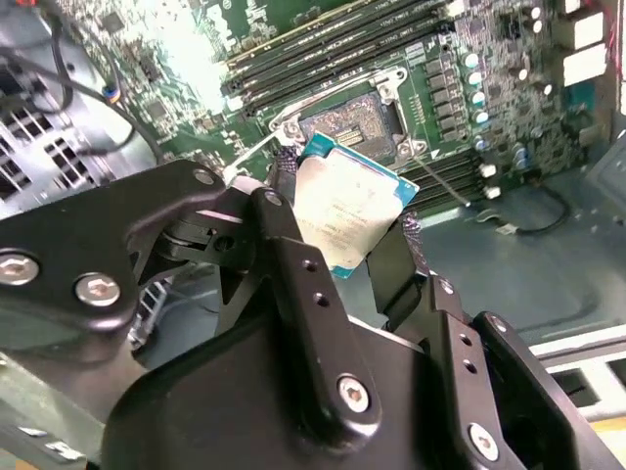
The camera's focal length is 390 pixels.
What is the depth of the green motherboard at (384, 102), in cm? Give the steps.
True size ~ 32.4 cm
Edge pixels: (126, 102), (592, 102)
Size in pixels = 592 - 126 = 466 px
Depth = focal length * true size / size in pixels = 390 * 32.4 / 466 = 27.1 cm
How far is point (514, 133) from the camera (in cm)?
28.4
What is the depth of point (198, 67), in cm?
26.2
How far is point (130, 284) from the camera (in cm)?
6.5
